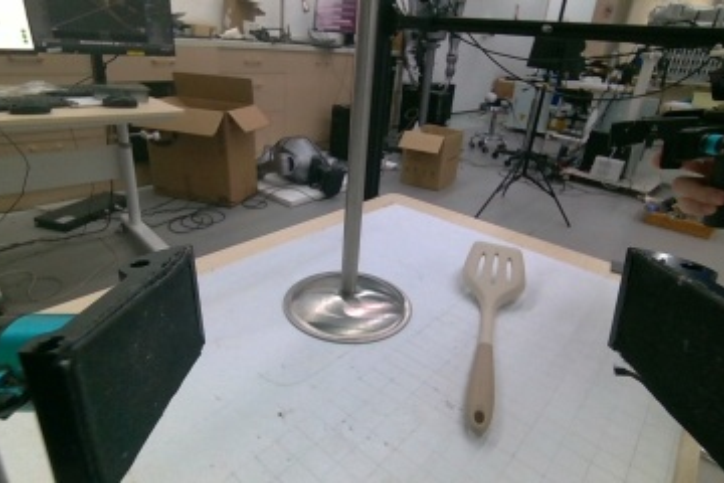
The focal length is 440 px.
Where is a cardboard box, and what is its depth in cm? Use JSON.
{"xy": [204, 155], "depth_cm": 233.8}
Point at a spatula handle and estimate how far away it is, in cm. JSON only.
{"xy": [481, 379], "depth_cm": 39.4}
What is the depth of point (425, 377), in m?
0.415
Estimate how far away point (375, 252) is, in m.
0.648
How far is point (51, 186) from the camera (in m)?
1.749
